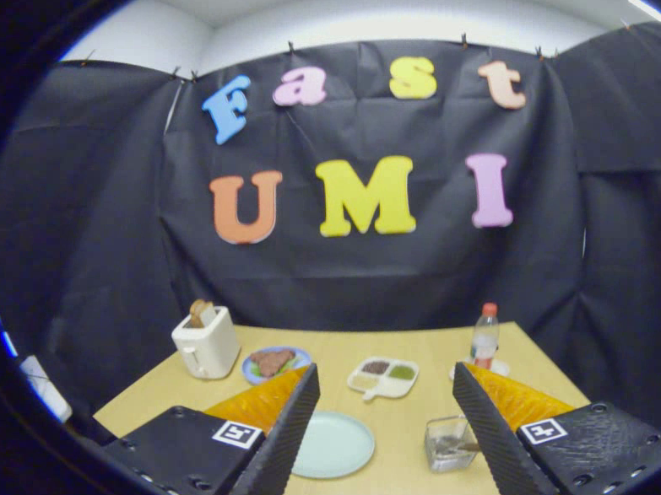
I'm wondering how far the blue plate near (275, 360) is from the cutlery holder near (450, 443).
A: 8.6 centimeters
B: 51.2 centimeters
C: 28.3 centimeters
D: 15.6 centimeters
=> B: 51.2 centimeters
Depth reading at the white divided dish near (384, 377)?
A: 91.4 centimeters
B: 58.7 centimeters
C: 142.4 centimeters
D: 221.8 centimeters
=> B: 58.7 centimeters
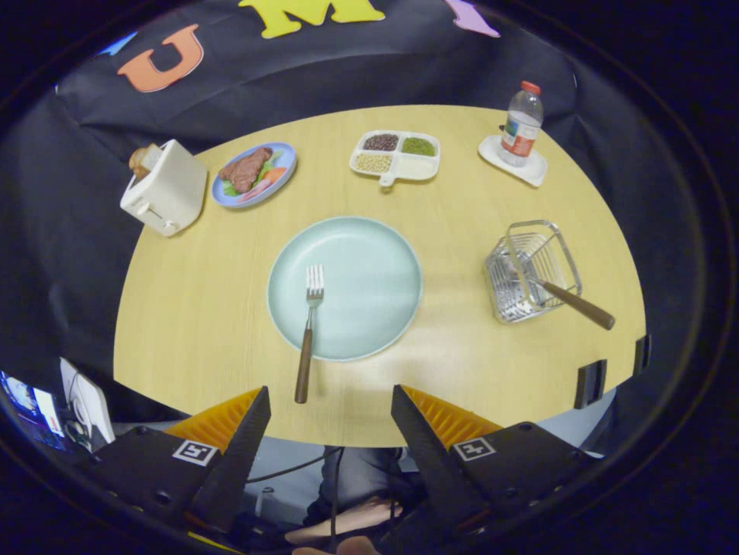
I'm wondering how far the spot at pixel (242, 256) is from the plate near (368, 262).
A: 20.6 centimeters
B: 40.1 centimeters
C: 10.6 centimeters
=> A: 20.6 centimeters
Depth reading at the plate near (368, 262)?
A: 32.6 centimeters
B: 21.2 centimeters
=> A: 32.6 centimeters
